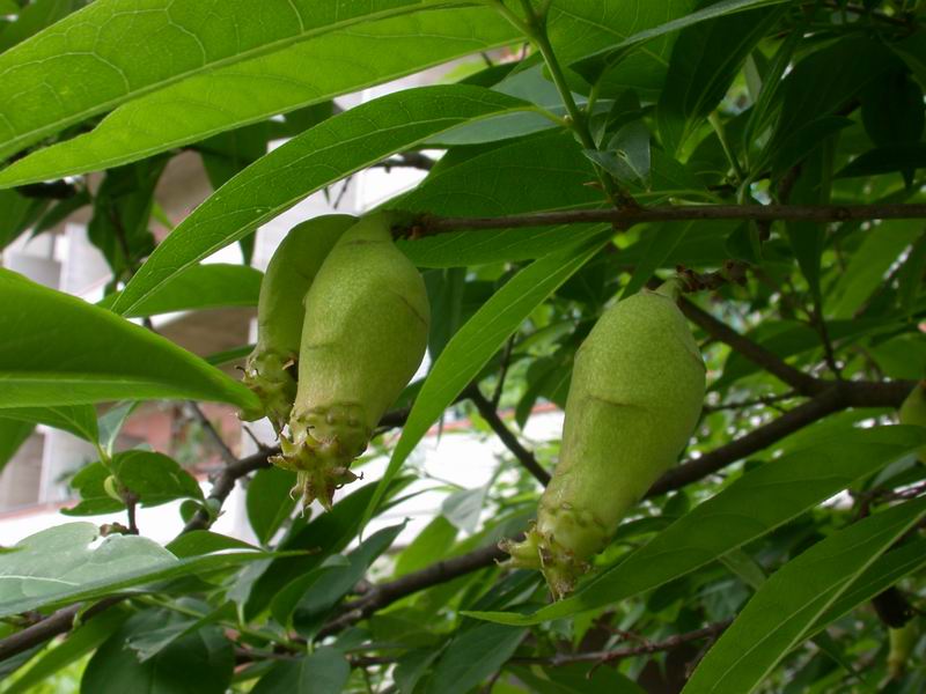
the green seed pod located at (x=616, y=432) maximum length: 2.3 inches.
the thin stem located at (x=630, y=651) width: 0.1 inches.
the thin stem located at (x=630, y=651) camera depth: 17.6 inches.
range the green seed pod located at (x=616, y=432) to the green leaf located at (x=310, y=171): 3.2 inches.
